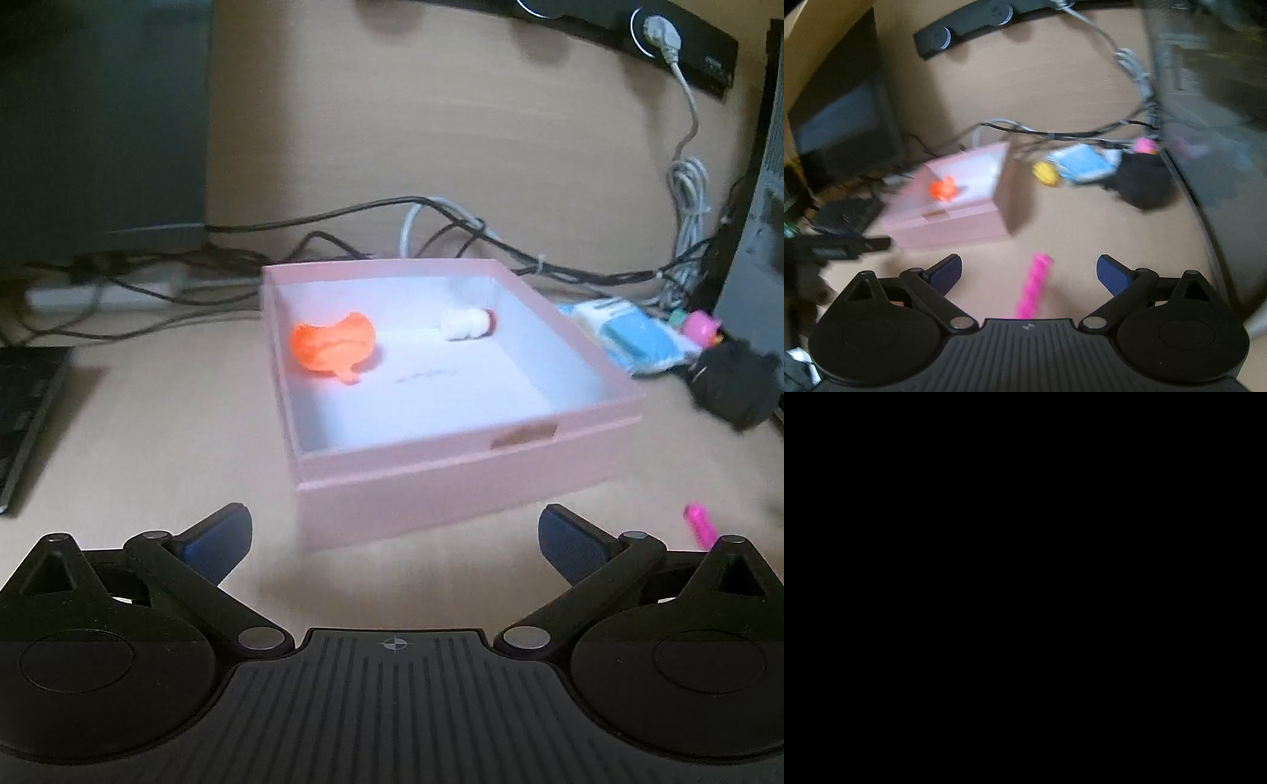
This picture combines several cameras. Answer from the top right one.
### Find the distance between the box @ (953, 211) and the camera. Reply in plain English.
By my estimate, the box @ (953, 211) is 272 millimetres from the camera.

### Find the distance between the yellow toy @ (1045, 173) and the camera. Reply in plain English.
By my estimate, the yellow toy @ (1045, 173) is 369 millimetres from the camera.

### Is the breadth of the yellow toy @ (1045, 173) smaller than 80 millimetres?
yep

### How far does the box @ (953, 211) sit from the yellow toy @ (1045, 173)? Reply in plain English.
Measured point to point, the yellow toy @ (1045, 173) and the box @ (953, 211) are 167 millimetres apart.

